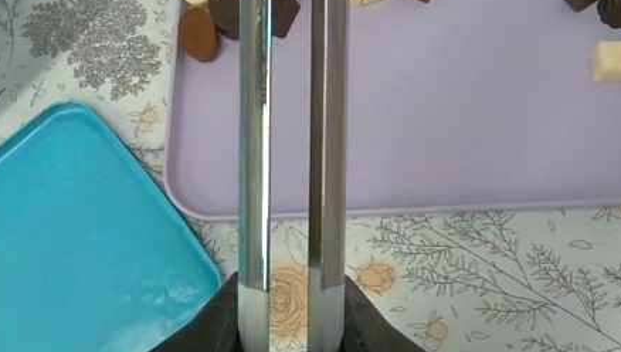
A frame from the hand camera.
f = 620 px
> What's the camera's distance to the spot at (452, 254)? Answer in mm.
Roughly 346 millimetres.
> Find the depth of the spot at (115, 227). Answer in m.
Roughly 0.38 metres.
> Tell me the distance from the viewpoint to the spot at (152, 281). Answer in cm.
Roughly 36 centimetres.
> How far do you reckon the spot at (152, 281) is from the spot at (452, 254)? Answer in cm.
Roughly 18 centimetres.
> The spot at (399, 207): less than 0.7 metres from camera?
Yep.
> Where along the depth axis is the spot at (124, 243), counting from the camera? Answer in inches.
Roughly 15 inches.
